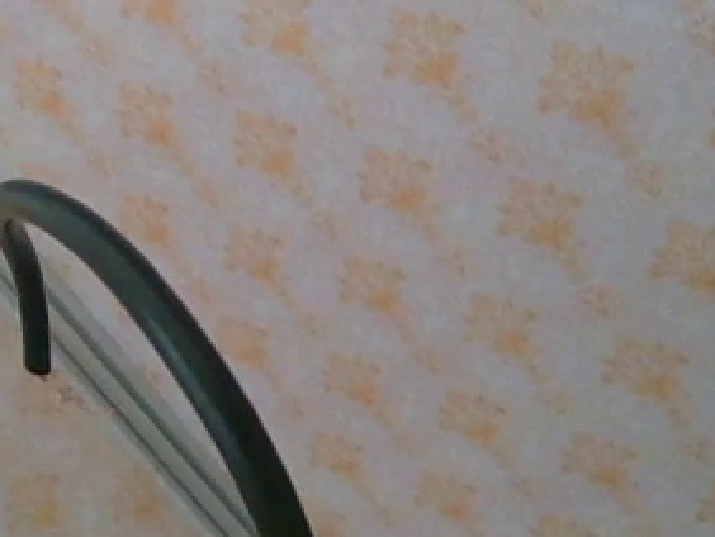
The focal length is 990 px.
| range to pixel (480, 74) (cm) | 55.7 |
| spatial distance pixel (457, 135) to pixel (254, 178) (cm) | 15.8 |
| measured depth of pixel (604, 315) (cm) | 61.6 |
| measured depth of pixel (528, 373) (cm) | 67.0 |
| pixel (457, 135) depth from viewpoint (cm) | 58.6 |
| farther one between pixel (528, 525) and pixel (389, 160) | pixel (528, 525) |
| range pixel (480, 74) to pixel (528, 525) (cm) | 37.0 |
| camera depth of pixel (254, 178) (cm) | 67.6 |
